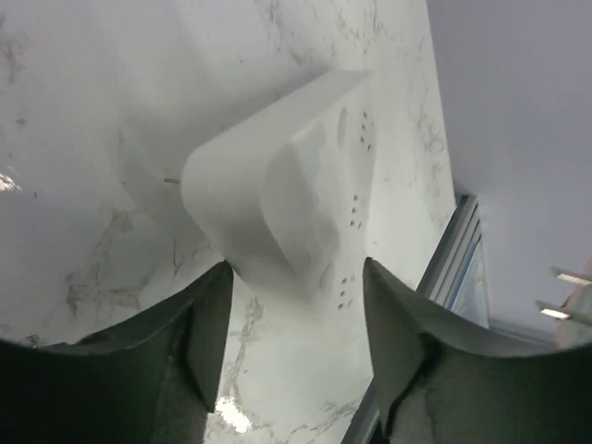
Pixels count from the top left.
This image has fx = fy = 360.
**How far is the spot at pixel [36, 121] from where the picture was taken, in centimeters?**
Approx. 10.6 centimeters.

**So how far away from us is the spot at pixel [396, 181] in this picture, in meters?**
Approx. 0.296 meters.

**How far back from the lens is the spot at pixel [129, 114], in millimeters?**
Approx. 126 millimeters.

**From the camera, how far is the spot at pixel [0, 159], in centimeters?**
Approx. 10.1 centimeters.

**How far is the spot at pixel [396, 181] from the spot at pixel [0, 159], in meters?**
Approx. 0.254 meters.

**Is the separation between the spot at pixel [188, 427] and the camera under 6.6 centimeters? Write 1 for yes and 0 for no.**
0

